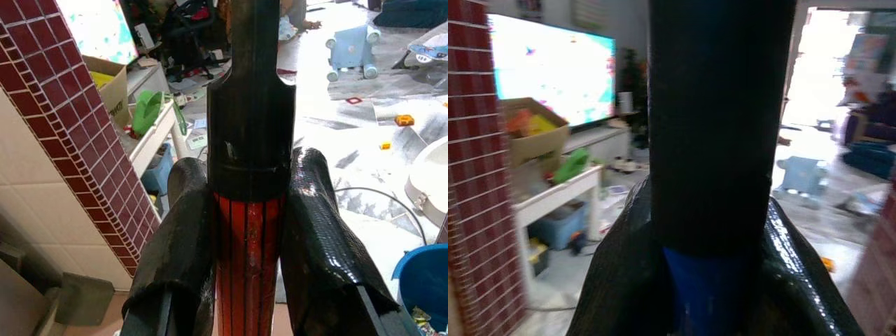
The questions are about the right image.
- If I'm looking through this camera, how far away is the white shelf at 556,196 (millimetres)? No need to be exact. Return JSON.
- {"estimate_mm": 1038}
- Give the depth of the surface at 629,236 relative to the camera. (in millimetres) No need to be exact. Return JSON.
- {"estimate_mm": 61}
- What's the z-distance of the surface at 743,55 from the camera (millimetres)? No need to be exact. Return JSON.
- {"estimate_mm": 58}
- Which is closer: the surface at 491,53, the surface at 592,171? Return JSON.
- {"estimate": "surface at 491,53"}
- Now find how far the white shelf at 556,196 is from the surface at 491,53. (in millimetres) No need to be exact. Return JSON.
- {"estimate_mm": 527}
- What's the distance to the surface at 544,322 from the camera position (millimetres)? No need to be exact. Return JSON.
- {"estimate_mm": 944}
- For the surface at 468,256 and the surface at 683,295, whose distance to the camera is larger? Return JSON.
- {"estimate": "surface at 468,256"}
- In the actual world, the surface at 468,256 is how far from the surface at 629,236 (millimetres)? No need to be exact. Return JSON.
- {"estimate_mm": 859}
